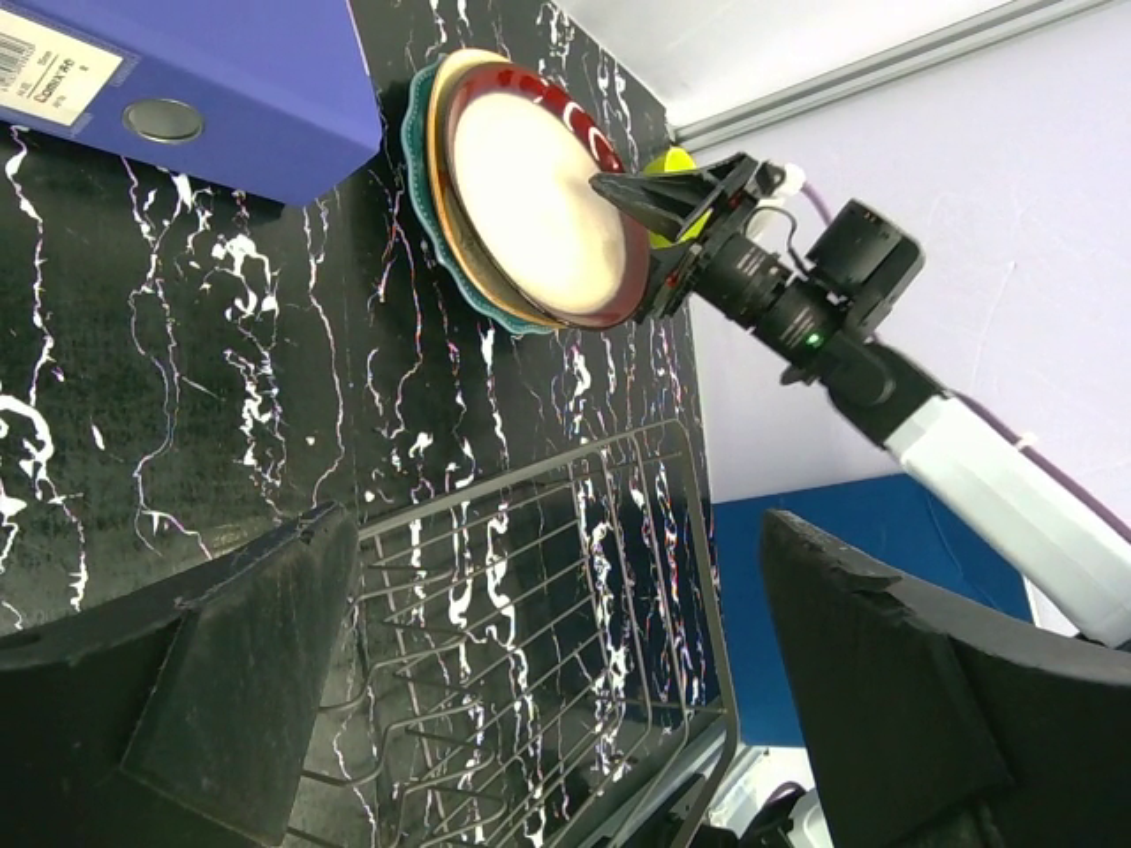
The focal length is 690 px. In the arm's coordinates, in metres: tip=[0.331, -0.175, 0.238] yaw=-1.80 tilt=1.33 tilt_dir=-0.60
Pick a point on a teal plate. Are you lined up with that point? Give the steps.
Teal plate: at (414, 145)
Going straight down, the gripper lands at: (90, 559)
Offset right in the image: about 0.123 m
Offset up in the image: about 0.259 m
Image right, in the arm's axes = (cos(yaw), sin(yaw)) = (cos(-1.80), sin(-1.80)) = (-0.227, -0.974)
Image up, in the arm's axes = (-sin(yaw), cos(yaw)) = (0.974, -0.227)
Move = offset right * image right + offset up * image up = 0.123 * (-0.227, -0.974) + 0.259 * (0.974, -0.227) = (0.224, -0.179) m
Goal = tip + move = (0.331, -0.175) + (0.224, -0.179) = (0.555, -0.354) m
Length of the move = sqrt(0.224^2 + (-0.179)^2) = 0.287 m
Lined up (within 0.02 m)? 0.287 >= 0.02, so no
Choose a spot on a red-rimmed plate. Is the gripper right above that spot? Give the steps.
Red-rimmed plate: at (523, 149)
Going straight down, the gripper lands at: (90, 559)
Offset right in the image: about 0.219 m
Offset up in the image: about 0.314 m
Image right, in the arm's axes = (cos(yaw), sin(yaw)) = (cos(-1.80), sin(-1.80)) = (-0.227, -0.974)
Image up, in the arm's axes = (-sin(yaw), cos(yaw)) = (0.974, -0.227)
Move = offset right * image right + offset up * image up = 0.219 * (-0.227, -0.974) + 0.314 * (0.974, -0.227) = (0.256, -0.285) m
Goal = tip + move = (0.331, -0.175) + (0.256, -0.285) = (0.587, -0.460) m
Length of the move = sqrt(0.256^2 + (-0.285)^2) = 0.383 m
Lined up (within 0.02 m)? 0.383 >= 0.02, so no
